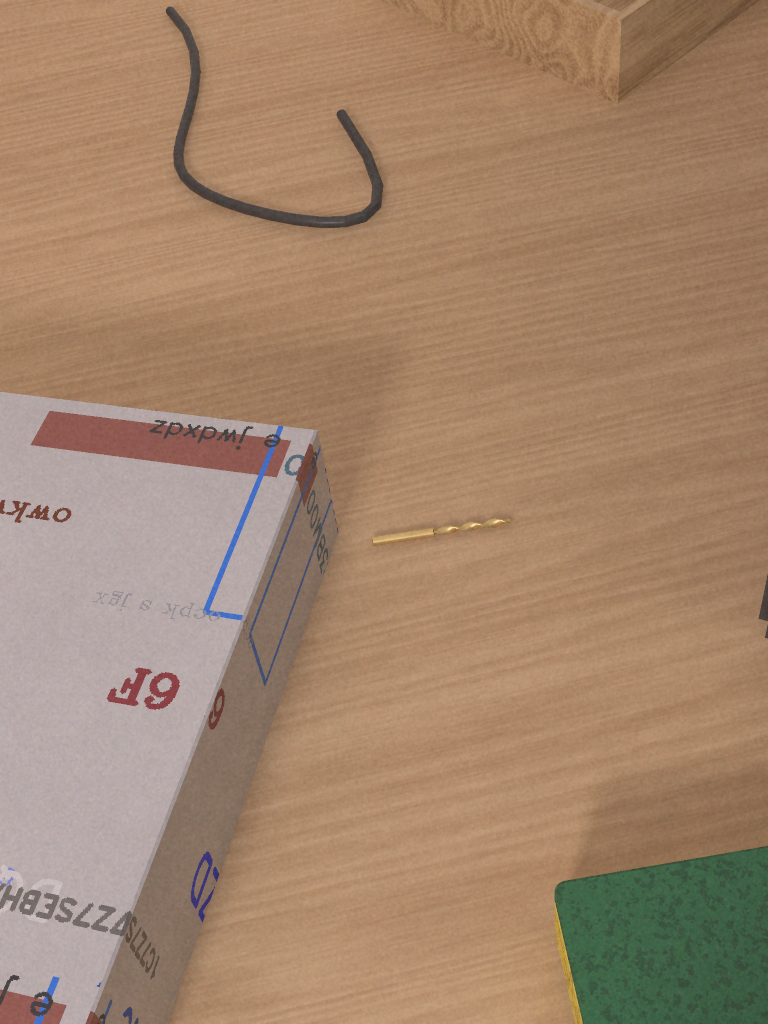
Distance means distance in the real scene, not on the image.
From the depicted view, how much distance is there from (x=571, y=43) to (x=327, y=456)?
0.26 m

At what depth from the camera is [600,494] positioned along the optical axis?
1.529 feet

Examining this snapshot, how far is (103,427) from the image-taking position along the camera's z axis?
1.427 ft

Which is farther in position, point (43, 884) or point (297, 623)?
point (297, 623)

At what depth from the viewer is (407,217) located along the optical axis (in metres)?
0.58

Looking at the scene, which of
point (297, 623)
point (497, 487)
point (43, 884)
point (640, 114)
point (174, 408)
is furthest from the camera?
point (640, 114)

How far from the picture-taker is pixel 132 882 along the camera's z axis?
1.086ft

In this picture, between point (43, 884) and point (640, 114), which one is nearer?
point (43, 884)

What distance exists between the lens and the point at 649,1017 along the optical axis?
1.059ft

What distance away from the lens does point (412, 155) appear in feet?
1.98

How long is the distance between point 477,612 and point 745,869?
5.07 inches

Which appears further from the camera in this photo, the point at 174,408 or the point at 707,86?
the point at 707,86

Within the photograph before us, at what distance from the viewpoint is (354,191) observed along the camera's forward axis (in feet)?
1.94

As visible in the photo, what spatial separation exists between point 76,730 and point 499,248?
0.29m

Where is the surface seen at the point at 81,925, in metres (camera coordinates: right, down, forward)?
(-0.075, 0.102, 0.325)

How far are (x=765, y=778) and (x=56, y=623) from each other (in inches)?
8.42

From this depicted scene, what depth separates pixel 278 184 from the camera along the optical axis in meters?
0.60

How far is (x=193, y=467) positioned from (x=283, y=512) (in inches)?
1.44

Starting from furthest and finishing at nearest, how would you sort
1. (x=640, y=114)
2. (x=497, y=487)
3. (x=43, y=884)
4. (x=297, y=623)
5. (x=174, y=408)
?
(x=640, y=114) → (x=174, y=408) → (x=497, y=487) → (x=297, y=623) → (x=43, y=884)

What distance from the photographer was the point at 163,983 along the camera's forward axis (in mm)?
354

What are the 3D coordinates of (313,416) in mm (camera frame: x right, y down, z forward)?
(-27, -37, 505)

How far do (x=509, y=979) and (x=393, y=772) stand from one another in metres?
0.07

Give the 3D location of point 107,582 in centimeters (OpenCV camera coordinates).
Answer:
(-8.2, 2.1, 39.3)
